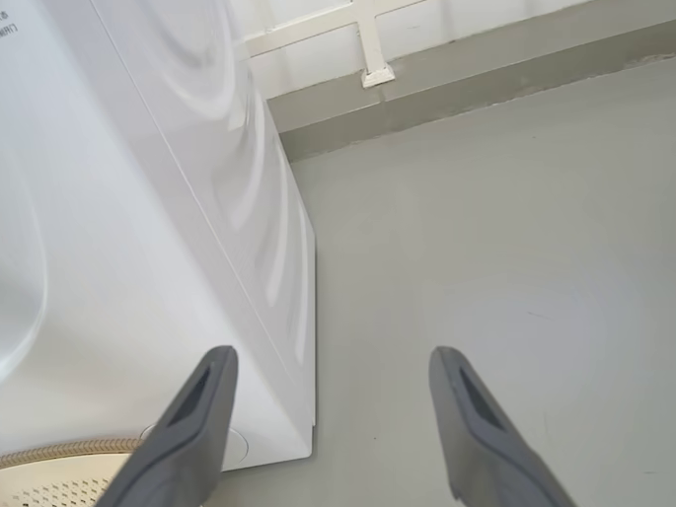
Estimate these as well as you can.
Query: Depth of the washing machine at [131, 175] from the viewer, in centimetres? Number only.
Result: 27.7
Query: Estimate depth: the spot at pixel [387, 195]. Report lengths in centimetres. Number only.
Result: 82.0
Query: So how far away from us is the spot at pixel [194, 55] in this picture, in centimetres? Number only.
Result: 40.2
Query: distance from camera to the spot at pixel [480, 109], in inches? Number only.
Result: 37.7
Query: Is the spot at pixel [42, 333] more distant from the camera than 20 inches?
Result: no
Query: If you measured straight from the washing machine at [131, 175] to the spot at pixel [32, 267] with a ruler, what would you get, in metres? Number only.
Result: 0.119
